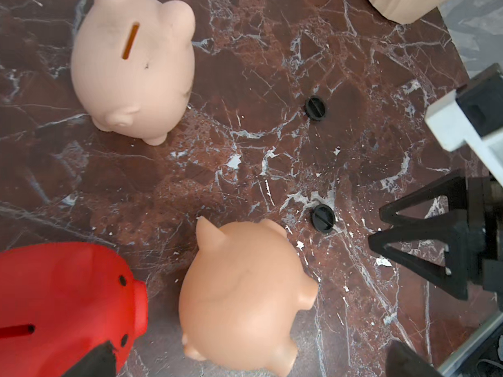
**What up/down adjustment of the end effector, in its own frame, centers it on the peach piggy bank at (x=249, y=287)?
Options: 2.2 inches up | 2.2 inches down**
2.2 inches down

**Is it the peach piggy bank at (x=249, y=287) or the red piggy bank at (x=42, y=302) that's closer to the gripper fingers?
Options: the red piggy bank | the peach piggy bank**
the peach piggy bank

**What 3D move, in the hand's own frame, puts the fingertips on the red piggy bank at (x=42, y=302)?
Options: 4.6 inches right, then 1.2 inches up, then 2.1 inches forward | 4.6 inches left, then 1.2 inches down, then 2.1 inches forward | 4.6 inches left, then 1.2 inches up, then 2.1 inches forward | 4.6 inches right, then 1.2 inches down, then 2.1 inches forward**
4.6 inches left, then 1.2 inches down, then 2.1 inches forward

